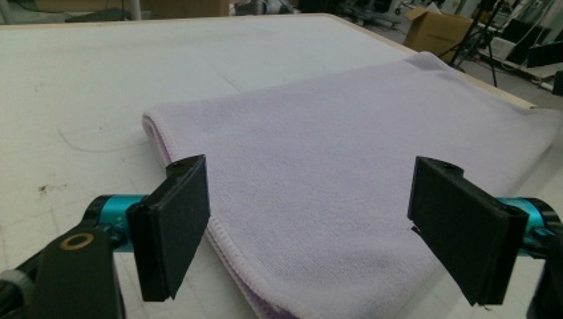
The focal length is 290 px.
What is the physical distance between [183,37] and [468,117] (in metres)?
0.344

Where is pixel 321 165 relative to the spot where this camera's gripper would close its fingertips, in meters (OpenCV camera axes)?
(0.020, -0.003, 0.100)

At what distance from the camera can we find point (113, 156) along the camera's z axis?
184mm

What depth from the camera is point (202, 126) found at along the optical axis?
218mm

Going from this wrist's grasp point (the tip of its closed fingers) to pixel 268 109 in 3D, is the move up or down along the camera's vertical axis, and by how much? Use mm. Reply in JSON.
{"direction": "up", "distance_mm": 52}

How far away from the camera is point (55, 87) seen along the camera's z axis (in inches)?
9.04

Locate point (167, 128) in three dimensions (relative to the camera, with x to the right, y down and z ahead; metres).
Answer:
(-0.075, -0.021, 0.189)

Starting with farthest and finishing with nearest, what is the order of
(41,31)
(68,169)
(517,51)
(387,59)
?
(517,51) > (387,59) > (41,31) > (68,169)

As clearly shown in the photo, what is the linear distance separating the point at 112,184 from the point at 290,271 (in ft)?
0.372

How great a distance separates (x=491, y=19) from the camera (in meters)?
2.461

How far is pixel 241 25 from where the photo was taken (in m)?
0.423

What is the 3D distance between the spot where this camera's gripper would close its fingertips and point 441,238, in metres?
0.050

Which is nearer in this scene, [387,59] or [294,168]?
[294,168]

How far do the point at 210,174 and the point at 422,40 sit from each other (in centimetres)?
282.0

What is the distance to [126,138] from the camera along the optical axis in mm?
198

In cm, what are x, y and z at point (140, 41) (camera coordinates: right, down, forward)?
(-15.9, -13.2, 32.2)

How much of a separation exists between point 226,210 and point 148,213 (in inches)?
4.07

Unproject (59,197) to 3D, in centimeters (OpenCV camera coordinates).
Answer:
(-12.0, 2.0, 15.4)

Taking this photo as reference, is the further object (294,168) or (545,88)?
(545,88)

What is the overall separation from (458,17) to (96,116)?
2909 millimetres

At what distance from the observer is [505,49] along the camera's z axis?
2669 mm

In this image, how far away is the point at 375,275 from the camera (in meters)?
0.146

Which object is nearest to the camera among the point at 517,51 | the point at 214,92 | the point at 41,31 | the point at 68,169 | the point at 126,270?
the point at 126,270

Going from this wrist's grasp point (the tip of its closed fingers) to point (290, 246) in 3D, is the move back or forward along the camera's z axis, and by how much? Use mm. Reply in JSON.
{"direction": "forward", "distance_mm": 43}

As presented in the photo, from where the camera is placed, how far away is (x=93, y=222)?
0.072m

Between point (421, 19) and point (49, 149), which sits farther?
point (421, 19)

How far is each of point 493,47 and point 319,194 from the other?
11.086 feet
